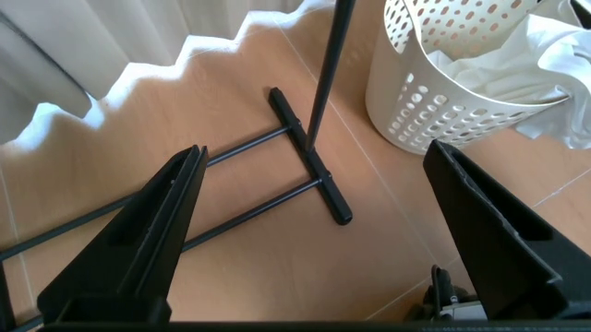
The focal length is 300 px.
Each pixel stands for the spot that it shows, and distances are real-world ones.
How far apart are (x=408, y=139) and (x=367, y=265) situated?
1.037 ft

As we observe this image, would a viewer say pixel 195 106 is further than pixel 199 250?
Yes

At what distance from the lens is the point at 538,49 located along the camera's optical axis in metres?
0.54

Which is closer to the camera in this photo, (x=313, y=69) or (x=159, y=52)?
(x=159, y=52)

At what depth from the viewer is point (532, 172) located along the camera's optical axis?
809 millimetres

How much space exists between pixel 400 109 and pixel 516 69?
22.7 cm

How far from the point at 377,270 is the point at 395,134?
332 millimetres

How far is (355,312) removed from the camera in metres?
0.67

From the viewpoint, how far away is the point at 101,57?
0.70 meters

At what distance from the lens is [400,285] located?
69.1 cm

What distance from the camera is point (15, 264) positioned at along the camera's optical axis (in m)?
0.67

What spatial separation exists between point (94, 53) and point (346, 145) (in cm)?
63.9

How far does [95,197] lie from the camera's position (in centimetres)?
72.0

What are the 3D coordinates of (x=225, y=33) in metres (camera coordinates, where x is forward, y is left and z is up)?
(0.832, 0.182, 0.367)

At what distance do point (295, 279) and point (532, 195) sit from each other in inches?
25.96

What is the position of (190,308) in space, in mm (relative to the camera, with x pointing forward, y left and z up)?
(652, 219, -309)

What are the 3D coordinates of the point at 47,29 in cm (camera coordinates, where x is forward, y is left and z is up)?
(56.7, 46.1, 26.0)

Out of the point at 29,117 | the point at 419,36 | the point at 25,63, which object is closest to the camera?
the point at 419,36

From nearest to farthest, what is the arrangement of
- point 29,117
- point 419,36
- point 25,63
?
point 419,36, point 25,63, point 29,117

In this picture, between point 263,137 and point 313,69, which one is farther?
point 313,69

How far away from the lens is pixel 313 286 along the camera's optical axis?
681 mm

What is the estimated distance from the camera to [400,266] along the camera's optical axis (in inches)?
27.77

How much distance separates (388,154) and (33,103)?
0.89m
